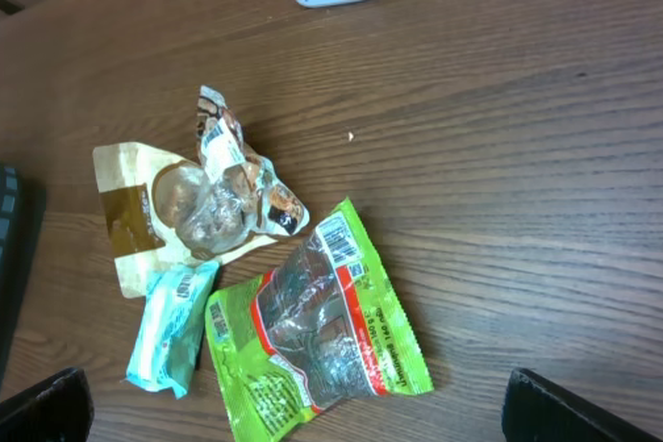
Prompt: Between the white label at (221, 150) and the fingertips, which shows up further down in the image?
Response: The fingertips.

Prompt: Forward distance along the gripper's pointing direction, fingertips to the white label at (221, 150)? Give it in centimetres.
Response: Roughly 30.2cm.

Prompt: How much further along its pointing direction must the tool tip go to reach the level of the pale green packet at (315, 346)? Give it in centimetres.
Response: Roughly 17.3cm.

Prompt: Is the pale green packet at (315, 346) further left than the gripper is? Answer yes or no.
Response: No.

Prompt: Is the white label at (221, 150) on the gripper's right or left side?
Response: Left.

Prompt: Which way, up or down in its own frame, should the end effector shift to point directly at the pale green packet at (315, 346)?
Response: Down.

